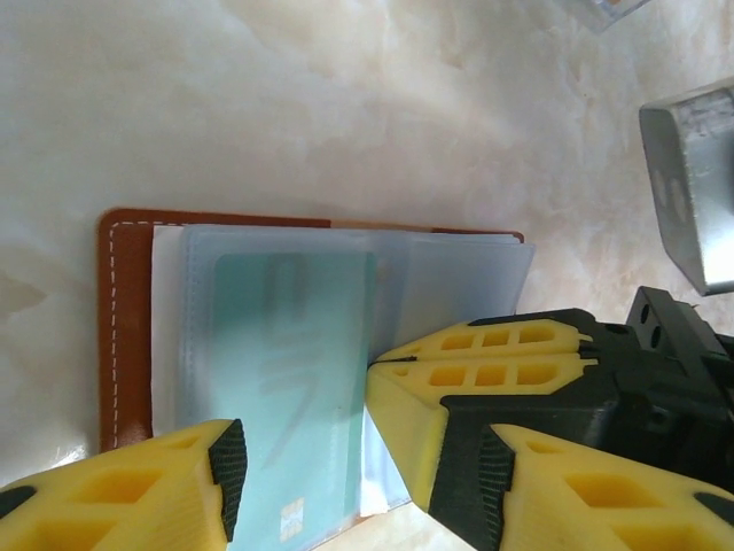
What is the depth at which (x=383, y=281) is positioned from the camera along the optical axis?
0.451ft

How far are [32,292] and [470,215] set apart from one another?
14.0 centimetres

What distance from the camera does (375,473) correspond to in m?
0.149

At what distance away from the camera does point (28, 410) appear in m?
0.092

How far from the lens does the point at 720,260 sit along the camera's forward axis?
0.089m

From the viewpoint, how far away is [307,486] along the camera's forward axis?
13.0 cm

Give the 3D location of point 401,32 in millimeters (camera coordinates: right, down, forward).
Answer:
(13, -76, 139)

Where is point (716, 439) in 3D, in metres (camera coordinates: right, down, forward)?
(0.074, 0.033, 0.092)

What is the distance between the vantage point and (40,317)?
0.299ft

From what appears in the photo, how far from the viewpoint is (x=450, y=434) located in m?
0.110

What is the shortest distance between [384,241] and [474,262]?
0.142 feet

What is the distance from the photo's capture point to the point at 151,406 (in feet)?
0.349

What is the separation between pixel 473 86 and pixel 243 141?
94 millimetres

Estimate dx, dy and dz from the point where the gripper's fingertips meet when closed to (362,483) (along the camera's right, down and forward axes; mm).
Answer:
(0, 32, 53)

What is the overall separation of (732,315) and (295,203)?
21.74 inches

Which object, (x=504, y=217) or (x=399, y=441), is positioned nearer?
(x=399, y=441)

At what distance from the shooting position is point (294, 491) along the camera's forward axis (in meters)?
0.127

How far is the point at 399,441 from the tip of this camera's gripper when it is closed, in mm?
35

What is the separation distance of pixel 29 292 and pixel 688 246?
0.138 metres

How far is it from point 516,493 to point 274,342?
6.5cm

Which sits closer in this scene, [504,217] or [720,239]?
[720,239]

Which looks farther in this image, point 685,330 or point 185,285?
point 685,330

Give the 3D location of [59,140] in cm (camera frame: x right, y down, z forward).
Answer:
(-6.0, -2.8, 8.9)

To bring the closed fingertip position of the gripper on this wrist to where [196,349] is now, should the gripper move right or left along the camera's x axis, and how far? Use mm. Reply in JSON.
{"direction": "left", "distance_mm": 38}

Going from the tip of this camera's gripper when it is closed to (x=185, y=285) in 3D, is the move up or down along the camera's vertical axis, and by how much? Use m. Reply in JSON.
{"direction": "up", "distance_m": 0.033}

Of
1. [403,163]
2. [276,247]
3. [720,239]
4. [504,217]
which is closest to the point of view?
[720,239]

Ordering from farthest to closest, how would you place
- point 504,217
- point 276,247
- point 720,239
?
1. point 504,217
2. point 276,247
3. point 720,239
